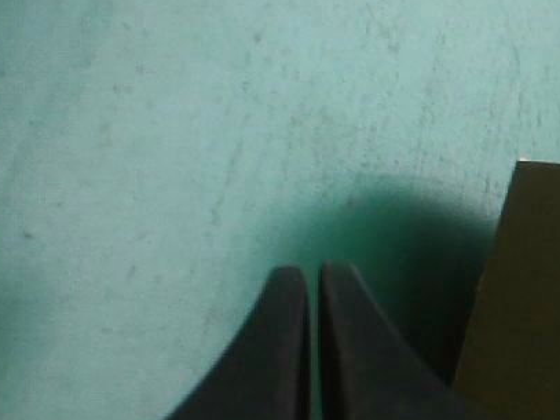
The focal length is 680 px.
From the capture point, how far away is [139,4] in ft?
0.788

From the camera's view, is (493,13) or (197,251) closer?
(197,251)

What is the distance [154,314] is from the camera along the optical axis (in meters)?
0.235

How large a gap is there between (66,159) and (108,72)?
3.3 cm

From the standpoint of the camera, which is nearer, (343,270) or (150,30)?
(343,270)

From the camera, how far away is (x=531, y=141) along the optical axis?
35.3 centimetres

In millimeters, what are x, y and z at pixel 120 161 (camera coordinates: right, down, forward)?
(-54, -17, 233)

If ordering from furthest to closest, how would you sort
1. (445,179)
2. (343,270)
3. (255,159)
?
(445,179) → (255,159) → (343,270)

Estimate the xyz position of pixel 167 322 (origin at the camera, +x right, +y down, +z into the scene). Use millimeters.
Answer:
(-38, 38, 238)

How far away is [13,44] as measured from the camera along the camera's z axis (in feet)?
0.710

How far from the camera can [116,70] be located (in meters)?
0.234

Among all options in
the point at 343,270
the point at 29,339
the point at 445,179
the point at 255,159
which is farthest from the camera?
the point at 445,179

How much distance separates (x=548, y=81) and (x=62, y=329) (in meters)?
0.281

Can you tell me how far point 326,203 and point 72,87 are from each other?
0.357 ft

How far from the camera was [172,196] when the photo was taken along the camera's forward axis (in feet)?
0.793

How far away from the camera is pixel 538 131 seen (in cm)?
35.7

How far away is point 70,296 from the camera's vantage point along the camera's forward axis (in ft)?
0.726

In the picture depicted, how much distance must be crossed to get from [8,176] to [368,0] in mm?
172

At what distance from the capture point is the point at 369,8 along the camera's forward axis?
29.9 centimetres

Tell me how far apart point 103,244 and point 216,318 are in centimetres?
4.9

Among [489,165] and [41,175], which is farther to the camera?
[489,165]

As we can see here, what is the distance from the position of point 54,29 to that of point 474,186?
0.203 meters

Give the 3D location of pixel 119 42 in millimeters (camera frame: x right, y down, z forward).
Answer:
(-56, -59, 235)
